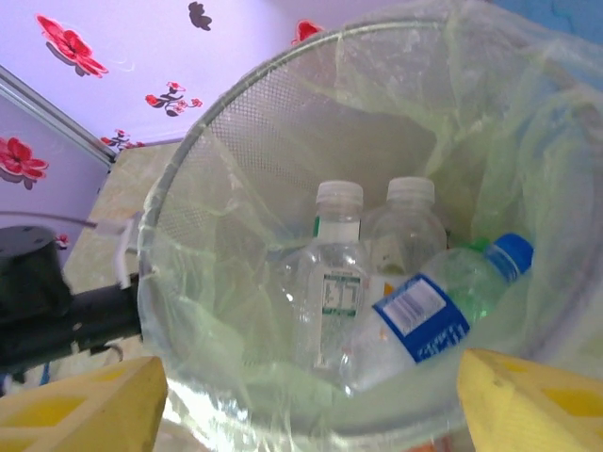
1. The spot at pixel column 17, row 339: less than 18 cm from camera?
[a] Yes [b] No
[b] No
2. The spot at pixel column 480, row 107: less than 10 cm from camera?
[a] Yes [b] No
[b] No
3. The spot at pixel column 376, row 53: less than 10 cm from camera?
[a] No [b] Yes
[a] No
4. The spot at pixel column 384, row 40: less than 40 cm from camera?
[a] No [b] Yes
[b] Yes
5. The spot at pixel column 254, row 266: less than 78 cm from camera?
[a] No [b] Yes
[b] Yes
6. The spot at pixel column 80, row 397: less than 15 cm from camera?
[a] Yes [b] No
[a] Yes
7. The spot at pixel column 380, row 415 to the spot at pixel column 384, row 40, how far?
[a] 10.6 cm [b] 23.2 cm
[b] 23.2 cm
